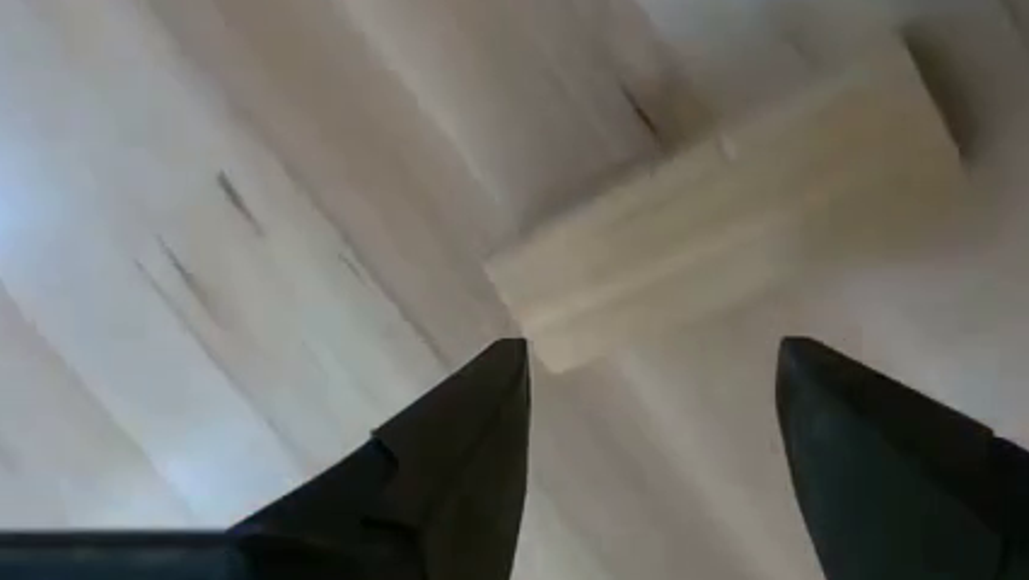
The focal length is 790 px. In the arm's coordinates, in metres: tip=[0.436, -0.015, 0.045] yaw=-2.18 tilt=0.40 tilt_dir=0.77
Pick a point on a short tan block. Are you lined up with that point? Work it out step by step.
Short tan block: at (730, 213)
Going straight down, the gripper lands at: (688, 329)
Offset right in the picture ≈ 0.006 m
Offset up in the picture ≈ 0.019 m
Picture right, in the arm's axes = (cos(yaw), sin(yaw)) = (cos(-2.18), sin(-2.18)) = (-0.572, -0.820)
Picture up, in the arm's axes = (-sin(yaw), cos(yaw)) = (0.820, -0.572)
Move = offset right × picture right + offset up × picture up = 0.006 × (-0.572, -0.820) + 0.019 × (0.820, -0.572) = (0.012, -0.016) m
New position = tip + move = (0.436, -0.015) + (0.012, -0.016) = (0.448, -0.031) m
Distance to move = √(0.012² + (-0.016)²) = 0.02000 m
Lined up (within 0.02 m)? 0.02000 ≥ 0.02, so no
